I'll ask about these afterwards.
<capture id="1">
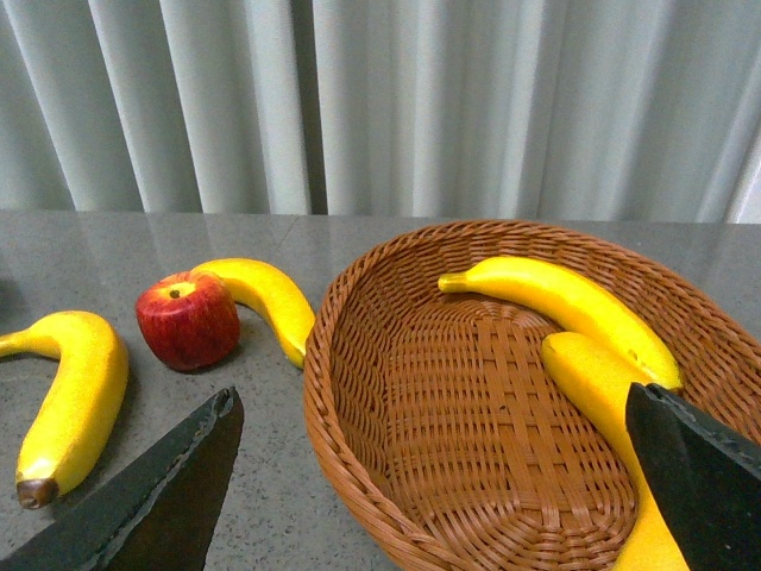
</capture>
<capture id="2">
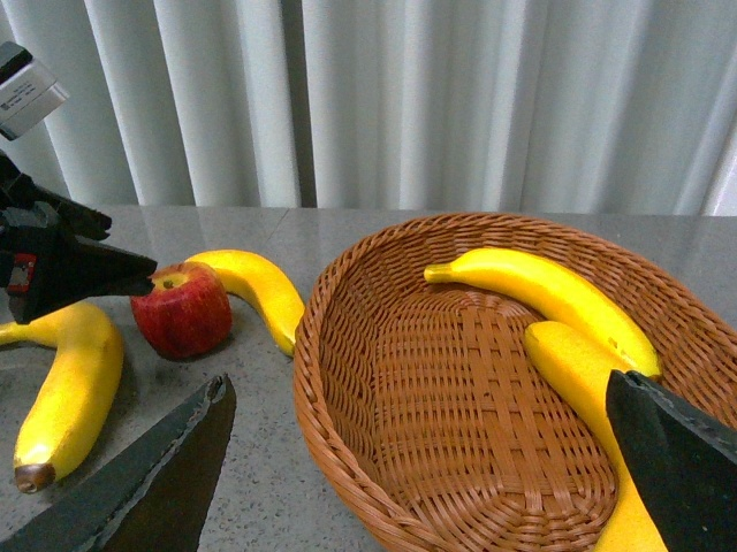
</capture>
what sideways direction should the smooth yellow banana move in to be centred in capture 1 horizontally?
left
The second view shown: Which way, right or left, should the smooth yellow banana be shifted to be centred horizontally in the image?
right
